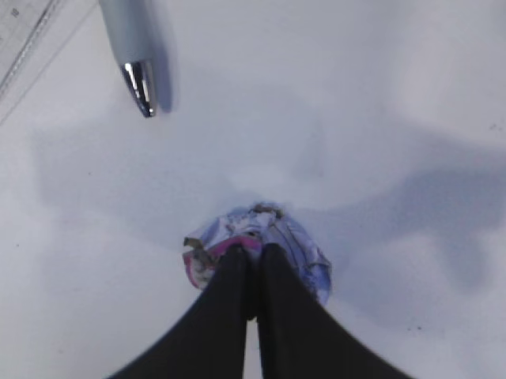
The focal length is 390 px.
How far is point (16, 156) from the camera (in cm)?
13.2
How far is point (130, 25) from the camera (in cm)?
11.0
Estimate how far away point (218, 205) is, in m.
0.129
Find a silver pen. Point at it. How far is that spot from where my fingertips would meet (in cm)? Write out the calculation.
Where the fingertips would meet: pixel (250, 255), depth ≈ 12.1 cm
Silver pen: pixel (125, 16), depth ≈ 10.9 cm
Ahead = object depth - fingertip depth = 10.9 - 12.1 = -1.2 cm
Right of the fingertips ≈ -3.5 cm
Down from the fingertips ≈ -7.0 cm
Total distance = sqrt(ahead^2 + right^2 + down^2) = sqrt((-1.2)^2 + (-3.5)^2 + (-7.0)^2) = 7.9 cm
